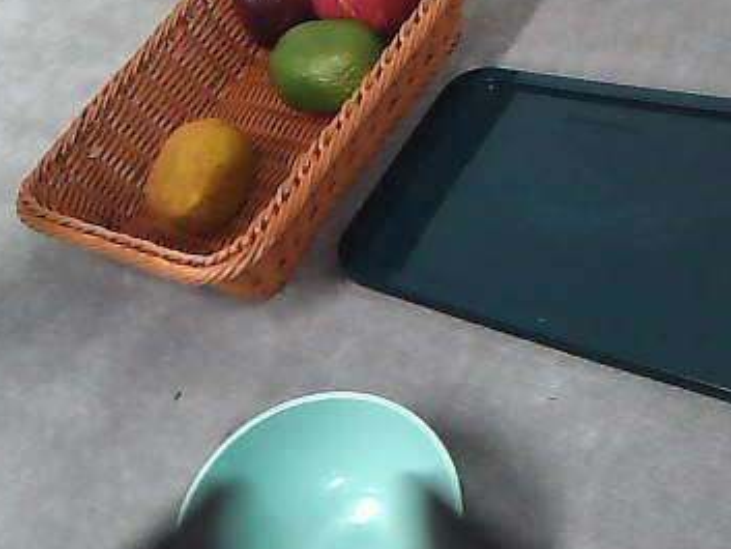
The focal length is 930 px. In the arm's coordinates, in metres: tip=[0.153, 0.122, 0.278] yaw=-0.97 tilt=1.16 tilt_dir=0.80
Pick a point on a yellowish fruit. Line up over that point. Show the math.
Yellowish fruit: pixel (201, 172)
Where the gripper would land: below the picture
Gap right in the picture ≈ -0.156 m
Gap up in the picture ≈ 0.343 m
Picture right, in the arm's axes = (cos(yaw), sin(yaw)) = (cos(-0.97), sin(-0.97)) = (0.565, -0.825)
Picture up, in the arm's axes = (-sin(yaw), cos(yaw)) = (0.825, 0.565)
Move = gap right * picture right + gap up * picture up = -0.156 * (0.565, -0.825) + 0.343 * (0.825, 0.565) = (0.195, 0.322) m
New position = tip + move = (0.153, 0.122) + (0.195, 0.322) = (0.348, 0.444) m
Length of the move = sqrt(0.195^2 + 0.322^2) = 0.376 m
Lined up before moving (within 0.02 m)? 0.376 >= 0.02, so no
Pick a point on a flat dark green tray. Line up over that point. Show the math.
Flat dark green tray: pixel (655, 230)
Where the gripper would land: below the picture
Gap right in the picture ≈ 0.068 m
Gap up in the picture ≈ 0.260 m
Picture right, in the arm's axes = (cos(yaw), sin(yaw)) = (cos(-0.97), sin(-0.97)) = (0.565, -0.825)
Picture up, in the arm's axes = (-sin(yaw), cos(yaw)) = (0.825, 0.565)
Move = gap right * picture right + gap up * picture up = 0.068 * (0.565, -0.825) + 0.260 * (0.825, 0.565) = (0.253, 0.091) m
New position = tip + move = (0.153, 0.122) + (0.253, 0.091) = (0.406, 0.213) m
Length of the move = sqrt(0.253^2 + 0.091^2) = 0.269 m
Lined up before moving (within 0.02 m)? 0.269 >= 0.02, so no
